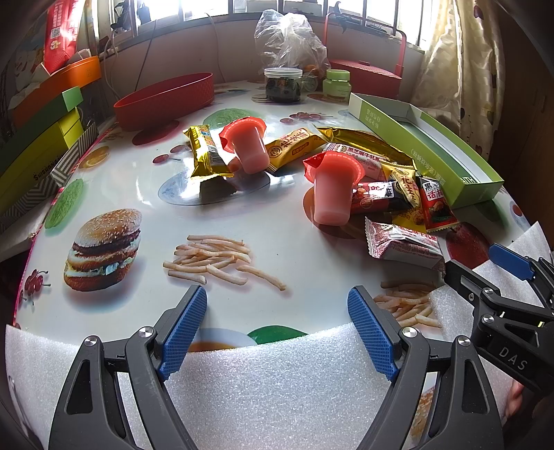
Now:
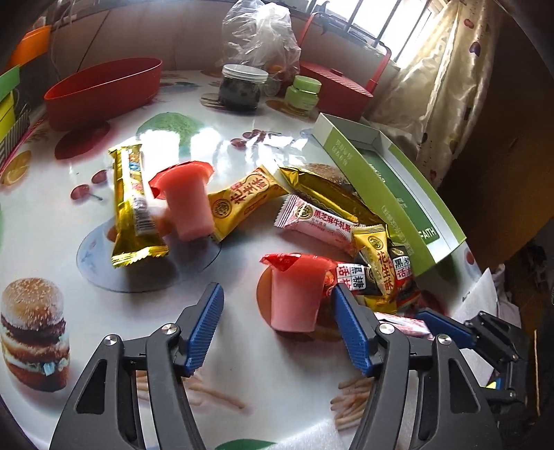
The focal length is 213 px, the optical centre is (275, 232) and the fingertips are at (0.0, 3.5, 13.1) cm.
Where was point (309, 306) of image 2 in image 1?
[341, 194]
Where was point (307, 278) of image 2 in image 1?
[338, 172]
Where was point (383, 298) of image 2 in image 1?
[413, 209]
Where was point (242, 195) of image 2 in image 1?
[289, 141]
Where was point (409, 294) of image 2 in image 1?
[445, 219]
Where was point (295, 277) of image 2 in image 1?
[327, 171]
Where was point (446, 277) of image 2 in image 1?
[490, 218]
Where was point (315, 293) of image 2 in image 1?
[346, 184]
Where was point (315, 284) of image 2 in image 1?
[344, 176]
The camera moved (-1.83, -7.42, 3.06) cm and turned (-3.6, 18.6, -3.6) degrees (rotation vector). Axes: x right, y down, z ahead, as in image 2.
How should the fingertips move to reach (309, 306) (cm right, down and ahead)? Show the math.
In image 1: (341, 194)
Lens distortion: small
Without the rotation = (341, 194) rotated by (3.6, -18.6, 3.6) degrees = (273, 184)
Shift in y = 184 - 306 = -122 px
Pixels from centre = 184 - 232 = -48 px
Depth = (focal length * move down - pixels from centre * move ahead) / shift = (213 * (-7.42) - (-48) * 3.06) / (-122) = (-1580.46 - (-146.88)) / (-122) = -1433.58 / (-122) = 11.8 cm
Right of the camera: about 2.0 cm
Down from the camera: about 4.3 cm
Offset = (right, down, depth) - fingertips = (2.0, 4.3, 11.8) - (0.0, 3.5, 13.1) = (2.0, 0.8, -1.3) cm
Between the fingers? yes
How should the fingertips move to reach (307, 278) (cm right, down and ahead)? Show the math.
In image 1: (338, 172)
Lens distortion: small
Without the rotation = (338, 172) rotated by (3.6, -18.6, 3.6) degrees = (272, 162)
Shift in y = 162 - 278 = -116 px
Pixels from centre = 162 - 232 = -70 px
Depth = (focal length * move down - pixels from centre * move ahead) / shift = (213 * (-7.42) - (-70) * 3.06) / (-116) = (-1580.46 - (-214.2)) / (-116) = -1366.26 / (-116) = 11.8 cm
Right of the camera = (x - centre x) * depth / focal length = (307 - 275) * 11.8 / 213 = 1.8 cm
Down from the camera = (y - centre y) * depth / focal length = (278 - 232) * 11.8 / 213 = 2.5 cm
Offset = (right, down, depth) - fingertips = (1.8, 2.5, 11.8) - (0.0, 3.5, 13.1) = (1.8, -1.0, -1.3) cm
Between the fingers? maybe
